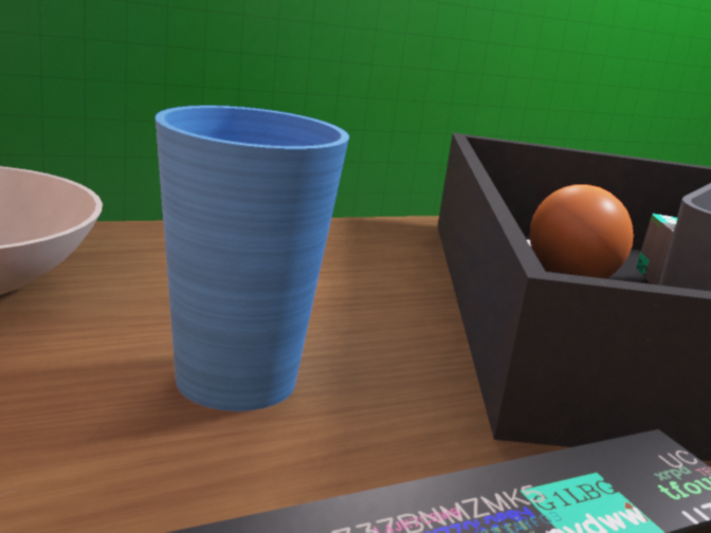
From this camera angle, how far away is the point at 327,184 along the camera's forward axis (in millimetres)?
295

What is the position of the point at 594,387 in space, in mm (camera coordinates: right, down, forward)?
(99, 50, 312)

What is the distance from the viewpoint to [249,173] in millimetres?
275

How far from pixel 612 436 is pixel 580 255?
171 mm

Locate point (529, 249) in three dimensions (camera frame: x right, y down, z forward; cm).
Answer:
(7.6, -0.8, 33.0)

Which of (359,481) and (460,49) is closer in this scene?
(359,481)

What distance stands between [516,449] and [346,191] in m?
0.516

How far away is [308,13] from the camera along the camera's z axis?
2.348ft

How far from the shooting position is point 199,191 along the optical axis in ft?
0.924

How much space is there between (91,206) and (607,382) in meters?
0.287

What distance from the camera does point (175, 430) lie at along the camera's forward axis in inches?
11.97

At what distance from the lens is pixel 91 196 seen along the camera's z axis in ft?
1.425

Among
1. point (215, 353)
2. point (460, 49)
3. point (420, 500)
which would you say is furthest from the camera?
point (460, 49)

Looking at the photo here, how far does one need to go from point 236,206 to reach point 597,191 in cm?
28.1

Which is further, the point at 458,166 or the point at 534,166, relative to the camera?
the point at 534,166

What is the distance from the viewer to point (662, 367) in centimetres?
30.9

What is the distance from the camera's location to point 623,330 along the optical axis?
303 millimetres
